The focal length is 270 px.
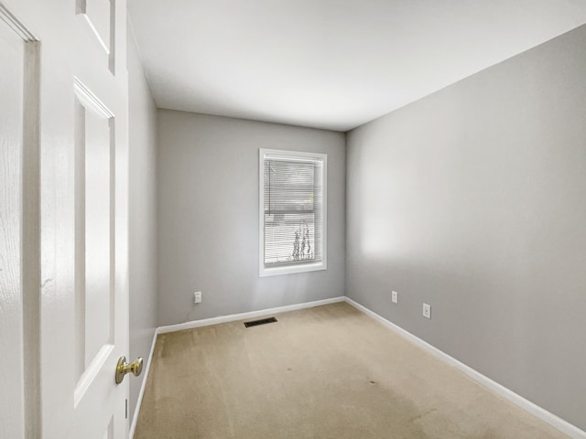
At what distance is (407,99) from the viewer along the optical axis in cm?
268

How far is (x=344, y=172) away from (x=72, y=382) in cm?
366

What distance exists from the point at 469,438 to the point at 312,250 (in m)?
2.47

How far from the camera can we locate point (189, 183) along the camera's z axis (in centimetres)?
300

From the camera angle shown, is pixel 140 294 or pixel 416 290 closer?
pixel 140 294

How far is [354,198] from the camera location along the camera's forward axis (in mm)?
3645

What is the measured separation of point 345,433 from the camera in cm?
162

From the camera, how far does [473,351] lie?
218 cm

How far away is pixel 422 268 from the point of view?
2.65 meters

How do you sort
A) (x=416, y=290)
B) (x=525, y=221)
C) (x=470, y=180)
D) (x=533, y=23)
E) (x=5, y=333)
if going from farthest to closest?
(x=416, y=290)
(x=470, y=180)
(x=525, y=221)
(x=533, y=23)
(x=5, y=333)

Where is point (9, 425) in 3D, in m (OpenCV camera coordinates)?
(-0.34, 0.25, 0.32)

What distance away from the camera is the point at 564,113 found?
166cm

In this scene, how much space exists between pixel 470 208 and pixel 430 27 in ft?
4.50

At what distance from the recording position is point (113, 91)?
28.3 inches

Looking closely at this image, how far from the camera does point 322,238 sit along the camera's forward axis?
3.74m

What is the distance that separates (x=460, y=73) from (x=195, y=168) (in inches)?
105

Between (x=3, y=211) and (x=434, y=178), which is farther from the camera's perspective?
(x=434, y=178)

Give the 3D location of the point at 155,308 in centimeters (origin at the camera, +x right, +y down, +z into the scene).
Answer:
(-140, 91, 272)

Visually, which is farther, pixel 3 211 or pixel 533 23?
pixel 533 23

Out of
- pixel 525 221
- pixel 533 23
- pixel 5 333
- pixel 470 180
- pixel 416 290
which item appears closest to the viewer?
pixel 5 333

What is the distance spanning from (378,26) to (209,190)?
2.25 m

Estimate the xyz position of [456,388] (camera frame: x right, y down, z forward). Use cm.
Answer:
(124, 128, 204)

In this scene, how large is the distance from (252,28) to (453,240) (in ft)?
7.39
